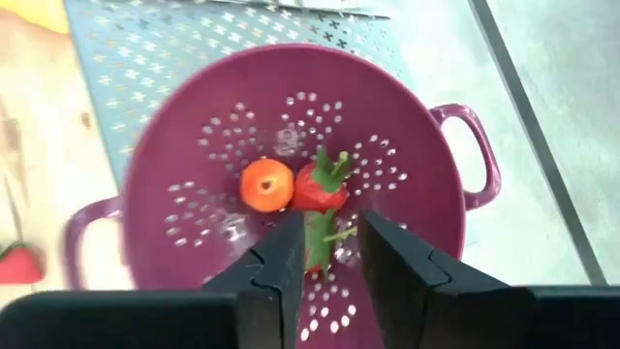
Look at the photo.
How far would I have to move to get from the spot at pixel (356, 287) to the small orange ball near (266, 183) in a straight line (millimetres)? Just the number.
73
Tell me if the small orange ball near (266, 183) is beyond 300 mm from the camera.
no
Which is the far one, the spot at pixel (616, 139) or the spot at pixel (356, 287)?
spot at pixel (616, 139)
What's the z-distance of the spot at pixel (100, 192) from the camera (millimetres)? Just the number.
312
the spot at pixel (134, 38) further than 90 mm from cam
yes
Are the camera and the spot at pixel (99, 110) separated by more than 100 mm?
yes
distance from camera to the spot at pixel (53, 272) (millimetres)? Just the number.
296
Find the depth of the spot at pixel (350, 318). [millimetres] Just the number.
159
